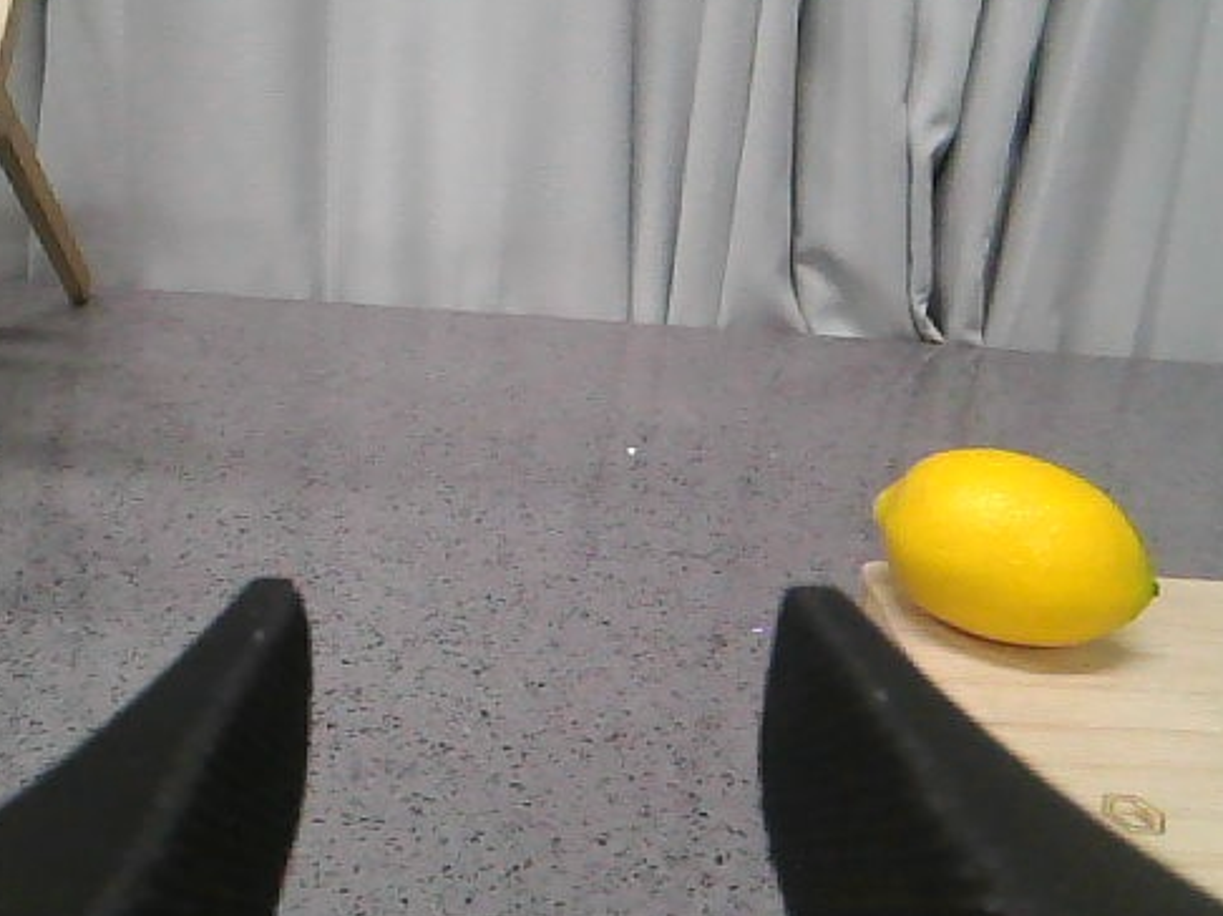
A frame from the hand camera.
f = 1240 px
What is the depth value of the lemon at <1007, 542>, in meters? 0.405 meters
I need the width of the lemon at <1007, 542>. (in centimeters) 6.2 centimeters
